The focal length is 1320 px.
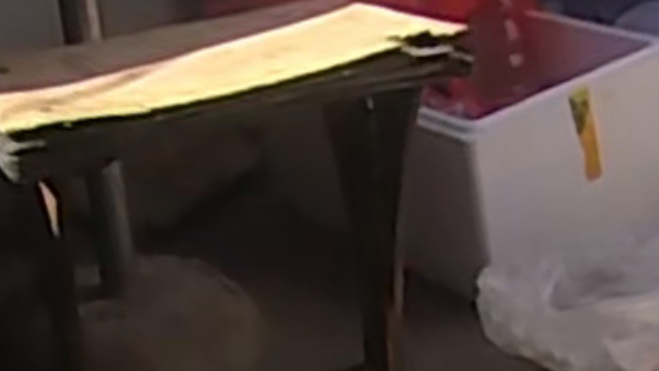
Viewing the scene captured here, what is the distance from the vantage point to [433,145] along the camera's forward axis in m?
1.39

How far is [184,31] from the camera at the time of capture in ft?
3.65

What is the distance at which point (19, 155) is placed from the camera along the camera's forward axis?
0.85 meters

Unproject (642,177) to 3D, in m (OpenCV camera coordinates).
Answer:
(0.364, -0.008, 1.560)

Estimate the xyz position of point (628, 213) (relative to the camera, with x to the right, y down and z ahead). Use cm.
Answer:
(35.4, 3.4, 158.4)

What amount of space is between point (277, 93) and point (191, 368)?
52.2cm

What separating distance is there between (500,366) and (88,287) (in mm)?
456

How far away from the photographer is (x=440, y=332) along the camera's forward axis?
1383 millimetres

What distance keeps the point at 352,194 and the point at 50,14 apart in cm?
56.0

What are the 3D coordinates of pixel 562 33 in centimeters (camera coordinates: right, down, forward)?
(29.9, -19.5, 173.4)

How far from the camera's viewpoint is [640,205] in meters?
1.58

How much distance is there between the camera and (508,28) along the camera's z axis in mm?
1653

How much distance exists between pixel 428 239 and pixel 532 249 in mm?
140

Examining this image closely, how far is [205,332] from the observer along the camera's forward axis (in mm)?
1386

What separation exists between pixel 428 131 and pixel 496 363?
0.813 feet

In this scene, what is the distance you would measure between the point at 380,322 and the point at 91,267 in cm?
40.1

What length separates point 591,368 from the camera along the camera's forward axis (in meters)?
1.21

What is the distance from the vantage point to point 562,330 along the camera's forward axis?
47.05 inches
